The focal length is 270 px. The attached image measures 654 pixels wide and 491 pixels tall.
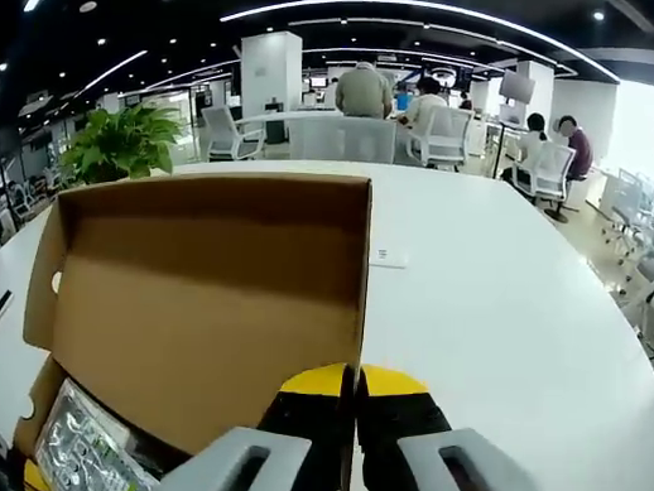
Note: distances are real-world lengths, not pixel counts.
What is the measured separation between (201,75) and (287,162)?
609.8 centimetres

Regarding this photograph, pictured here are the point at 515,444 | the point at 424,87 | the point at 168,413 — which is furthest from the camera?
the point at 424,87

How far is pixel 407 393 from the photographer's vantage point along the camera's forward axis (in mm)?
81

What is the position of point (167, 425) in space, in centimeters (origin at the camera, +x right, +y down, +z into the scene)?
(-9.8, 10.7, 11.1)

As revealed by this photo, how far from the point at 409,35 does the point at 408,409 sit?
6178 mm

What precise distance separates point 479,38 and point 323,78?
3.521 meters

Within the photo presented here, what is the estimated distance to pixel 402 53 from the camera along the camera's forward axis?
4.675 meters

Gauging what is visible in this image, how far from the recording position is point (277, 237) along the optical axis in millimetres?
181

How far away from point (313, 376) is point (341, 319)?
57 millimetres

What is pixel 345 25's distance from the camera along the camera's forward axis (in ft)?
12.698

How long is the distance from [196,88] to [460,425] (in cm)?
689.5

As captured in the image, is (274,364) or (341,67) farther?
(341,67)

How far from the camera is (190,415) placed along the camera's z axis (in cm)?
11.4

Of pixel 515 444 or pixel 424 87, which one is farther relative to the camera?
pixel 424 87

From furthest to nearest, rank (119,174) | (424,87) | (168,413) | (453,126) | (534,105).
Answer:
(534,105)
(424,87)
(453,126)
(119,174)
(168,413)

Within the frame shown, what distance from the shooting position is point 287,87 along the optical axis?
430.1cm

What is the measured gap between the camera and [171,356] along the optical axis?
13.6cm

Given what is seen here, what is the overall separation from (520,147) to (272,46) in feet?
14.578

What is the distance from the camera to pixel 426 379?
24.2 centimetres

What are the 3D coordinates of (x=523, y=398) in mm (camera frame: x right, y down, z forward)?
(212, 169, 195)

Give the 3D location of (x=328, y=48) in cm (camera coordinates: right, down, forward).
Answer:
(-2.8, -445.1, 481.3)

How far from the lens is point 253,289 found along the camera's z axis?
0.164m

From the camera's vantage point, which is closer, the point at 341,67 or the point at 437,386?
the point at 437,386
